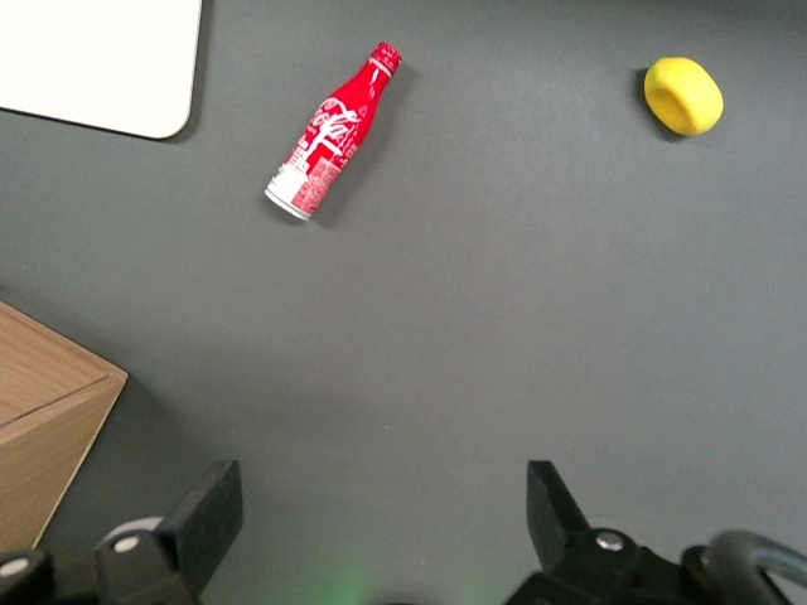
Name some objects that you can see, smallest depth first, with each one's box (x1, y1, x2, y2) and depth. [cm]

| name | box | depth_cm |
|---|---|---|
| wooden box | [0, 302, 127, 553] | 43.9 |
| red bottle | [265, 42, 401, 221] | 45.9 |
| yellow lemon | [644, 57, 724, 135] | 46.7 |

